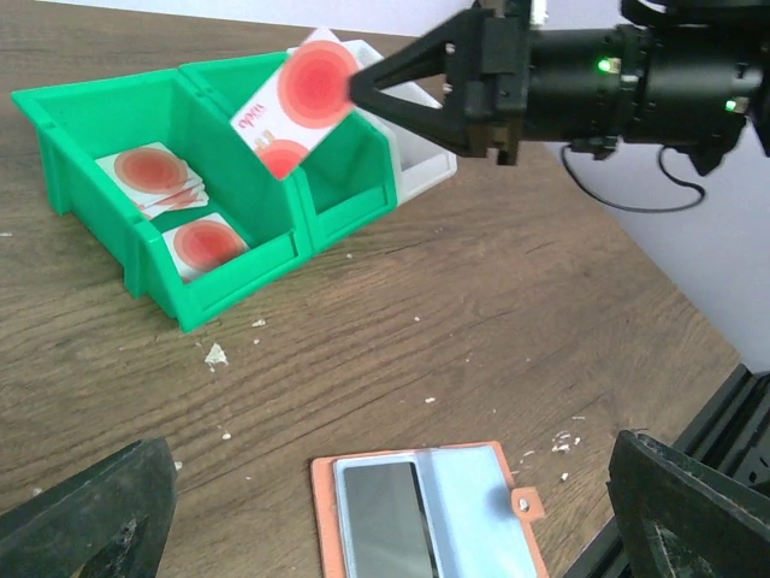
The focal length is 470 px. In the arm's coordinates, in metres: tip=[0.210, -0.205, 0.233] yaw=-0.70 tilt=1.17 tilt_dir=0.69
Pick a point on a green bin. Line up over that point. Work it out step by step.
Green bin: pixel (235, 295)
Going straight down, the gripper lands: below the picture
Gap right in the picture ≈ -0.040 m
Gap up in the picture ≈ 0.177 m
Picture right, in the arm's axes = (cos(yaw), sin(yaw)) = (cos(-0.70), sin(-0.70)) = (0.765, -0.644)
Picture up, in the arm's axes = (-sin(yaw), cos(yaw)) = (0.644, 0.765)
Move = gap right * picture right + gap up * picture up = -0.040 * (0.765, -0.644) + 0.177 * (0.644, 0.765) = (0.083, 0.161) m
Target = tip + move = (0.210, -0.205) + (0.083, 0.161) = (0.293, -0.044) m
Distance to move = sqrt(0.083^2 + 0.161^2) = 0.181 m
Lined up before the move (within 0.02 m)? 0.181 >= 0.02, so no
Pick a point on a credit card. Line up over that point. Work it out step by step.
Credit card: pixel (302, 101)
Going straight down, the gripper lands: below the picture
Gap right in the picture ≈ -0.031 m
Gap up in the picture ≈ 0.238 m
Picture right, in the arm's axes = (cos(yaw), sin(yaw)) = (cos(-0.70), sin(-0.70)) = (0.765, -0.644)
Picture up, in the arm's axes = (-sin(yaw), cos(yaw)) = (0.644, 0.765)
Move = gap right * picture right + gap up * picture up = -0.031 * (0.765, -0.644) + 0.238 * (0.644, 0.765) = (0.130, 0.202) m
Target = tip + move = (0.210, -0.205) + (0.130, 0.202) = (0.340, -0.003) m
Distance to move = sqrt(0.130^2 + 0.202^2) = 0.240 m
Lined up before the move (within 0.02 m)? 0.240 >= 0.02, so no
